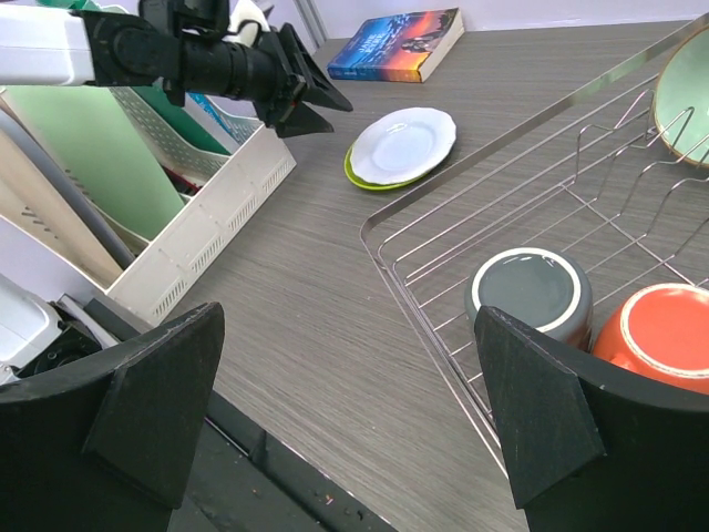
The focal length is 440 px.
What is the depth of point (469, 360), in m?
0.40
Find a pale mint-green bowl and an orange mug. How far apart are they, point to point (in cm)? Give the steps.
Pale mint-green bowl: pixel (682, 85), depth ≈ 39.5 cm
Orange mug: pixel (656, 337), depth ≈ 23.4 cm
Gap in the image plane ≈ 24.6 cm
Depth gap = 39.5 - 23.4 = 16.1 cm
Total distance = sqrt(gap in the image plane^2 + depth gap^2) = sqrt(24.6^2 + 16.1^2) = 29.4 cm
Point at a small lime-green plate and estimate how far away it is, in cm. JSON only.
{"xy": [356, 180], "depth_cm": 58.9}
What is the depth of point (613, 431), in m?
0.07
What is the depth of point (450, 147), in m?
0.55
